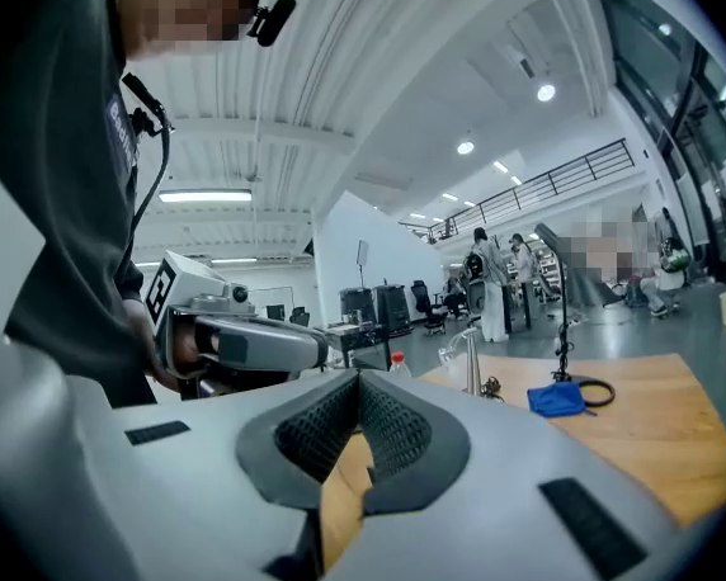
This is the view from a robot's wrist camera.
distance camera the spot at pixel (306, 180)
247 cm

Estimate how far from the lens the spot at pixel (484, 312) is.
227 cm

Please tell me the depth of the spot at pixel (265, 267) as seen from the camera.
429 cm

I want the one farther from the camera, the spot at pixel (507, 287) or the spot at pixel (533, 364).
the spot at pixel (507, 287)

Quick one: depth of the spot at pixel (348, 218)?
367 cm

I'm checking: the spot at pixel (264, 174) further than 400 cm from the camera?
no

